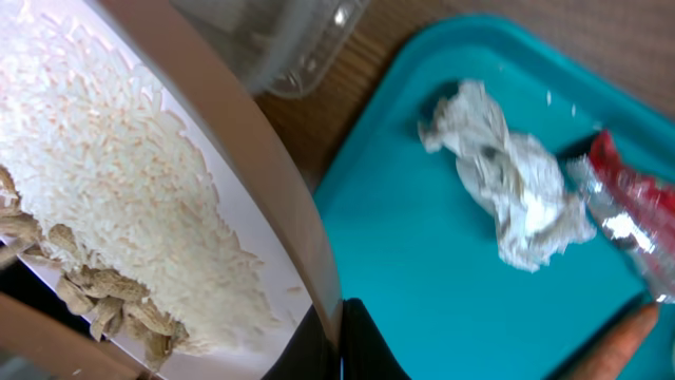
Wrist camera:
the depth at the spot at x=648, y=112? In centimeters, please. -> Depth: 19.7 cm.
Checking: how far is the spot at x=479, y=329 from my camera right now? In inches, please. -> Roughly 10.4 in from the viewpoint.
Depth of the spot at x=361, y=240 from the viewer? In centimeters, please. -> 25.5 cm.
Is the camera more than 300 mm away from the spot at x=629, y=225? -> no
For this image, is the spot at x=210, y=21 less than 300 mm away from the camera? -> yes
